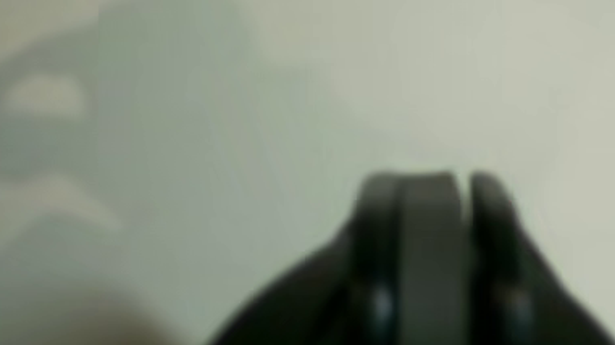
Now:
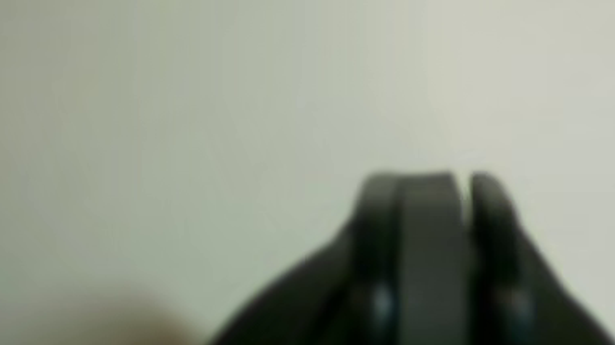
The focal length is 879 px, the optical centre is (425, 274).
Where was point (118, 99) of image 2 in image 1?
[239, 72]
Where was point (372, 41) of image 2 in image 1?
[494, 24]
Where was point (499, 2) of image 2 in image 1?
out of view
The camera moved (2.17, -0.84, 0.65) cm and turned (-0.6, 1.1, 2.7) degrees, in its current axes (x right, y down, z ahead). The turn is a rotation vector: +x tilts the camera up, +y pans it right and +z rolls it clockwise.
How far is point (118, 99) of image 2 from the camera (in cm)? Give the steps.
In image 1: (239, 72)
Lens distortion: small
With the camera's turn undone = (239, 72) rotated by (0.6, -1.1, -2.7) degrees = (211, 71)
Disparity in x = 211 - 118 = 93 px
Pixels from centre = 211 - 425 = -214 px
Depth = (focal length · move right - pixels from centre · move ahead) / disparity = (879 · 2.17 - (-214) · 0.65) / 93 = (1907.43 - (-139.1)) / 93 = 2046.53 / 93 = 22.0 cm
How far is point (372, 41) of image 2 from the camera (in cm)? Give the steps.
In image 1: (494, 24)
Lens distortion: small
With the camera's turn undone = (494, 24) rotated by (0.6, -1.1, -2.7) degrees = (465, 12)
Disparity in x = 465 - 372 = 93 px
Pixels from centre = 465 - 425 = 40 px
Depth = (focal length · move right - pixels from centre · move ahead) / disparity = (879 · 2.17 - 40 · 0.65) / 93 = (1907.43 - 26) / 93 = 1881.43 / 93 = 20.2 cm
